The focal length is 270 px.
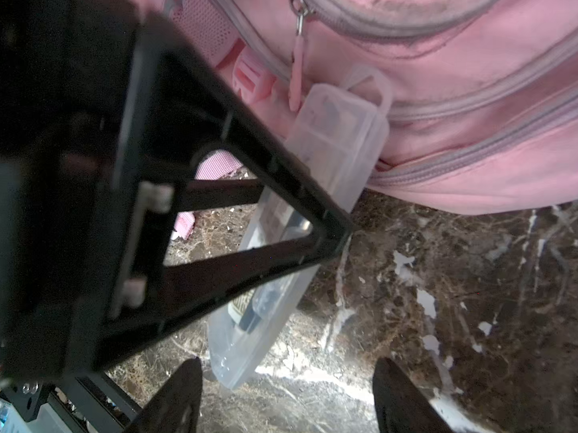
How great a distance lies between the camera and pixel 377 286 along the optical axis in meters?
0.16

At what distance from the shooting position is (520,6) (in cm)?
10.6

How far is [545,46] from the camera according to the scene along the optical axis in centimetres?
10.5

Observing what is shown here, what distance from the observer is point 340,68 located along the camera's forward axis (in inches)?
5.08

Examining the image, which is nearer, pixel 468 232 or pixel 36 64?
pixel 36 64

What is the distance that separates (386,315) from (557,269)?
0.08 metres

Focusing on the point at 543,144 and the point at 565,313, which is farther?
the point at 565,313

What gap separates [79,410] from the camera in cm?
25.2

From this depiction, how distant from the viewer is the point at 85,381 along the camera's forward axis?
25.1cm

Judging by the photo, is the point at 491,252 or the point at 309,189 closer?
the point at 309,189

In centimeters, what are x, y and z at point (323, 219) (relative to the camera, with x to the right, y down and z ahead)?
(1.1, 0.1, 8.3)

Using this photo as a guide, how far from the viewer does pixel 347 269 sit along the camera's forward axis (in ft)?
0.56

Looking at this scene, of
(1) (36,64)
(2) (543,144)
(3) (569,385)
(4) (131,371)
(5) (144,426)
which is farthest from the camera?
(4) (131,371)

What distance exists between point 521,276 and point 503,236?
2.0 centimetres

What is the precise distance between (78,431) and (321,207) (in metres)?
0.32

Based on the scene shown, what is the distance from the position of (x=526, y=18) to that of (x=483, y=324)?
130 millimetres

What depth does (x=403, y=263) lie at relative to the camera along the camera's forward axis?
6.29 inches

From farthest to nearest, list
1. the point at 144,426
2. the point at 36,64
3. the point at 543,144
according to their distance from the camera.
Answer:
the point at 543,144, the point at 144,426, the point at 36,64

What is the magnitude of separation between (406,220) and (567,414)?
10.8 cm

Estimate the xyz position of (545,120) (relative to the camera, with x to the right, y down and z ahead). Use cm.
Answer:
(9.1, -3.2, 9.7)

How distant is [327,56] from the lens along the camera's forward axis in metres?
0.13

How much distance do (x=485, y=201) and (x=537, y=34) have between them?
63 millimetres

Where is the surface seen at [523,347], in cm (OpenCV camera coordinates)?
(11.6, 6.0, 13.3)
